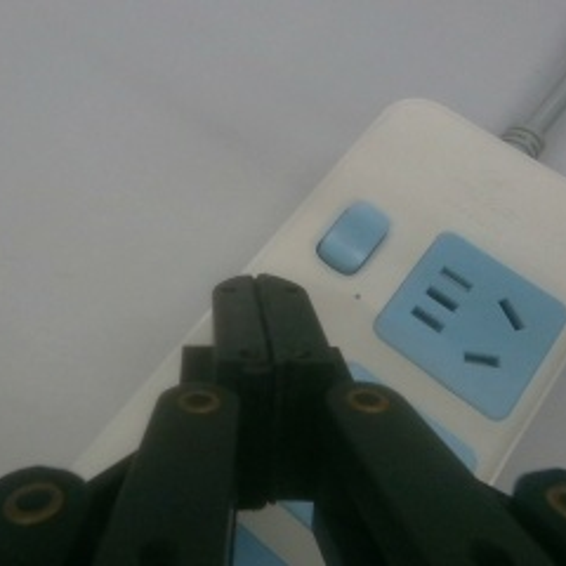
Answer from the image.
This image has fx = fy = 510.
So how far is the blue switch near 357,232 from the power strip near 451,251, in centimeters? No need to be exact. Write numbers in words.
Two centimetres
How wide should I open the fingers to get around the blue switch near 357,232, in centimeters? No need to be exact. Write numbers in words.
One centimetre
